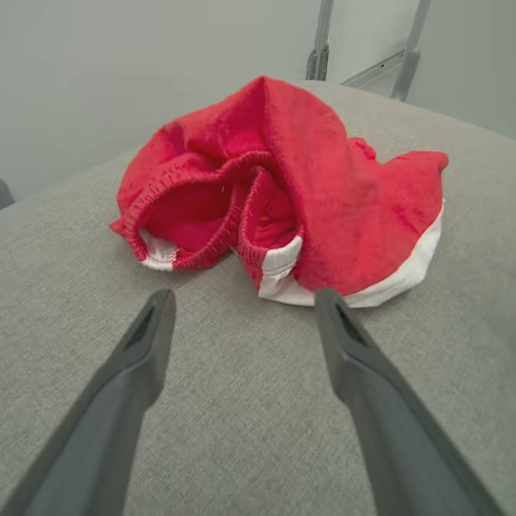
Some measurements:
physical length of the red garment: 0.22 m.
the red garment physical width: 0.13 m.
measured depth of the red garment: 0.19 m.
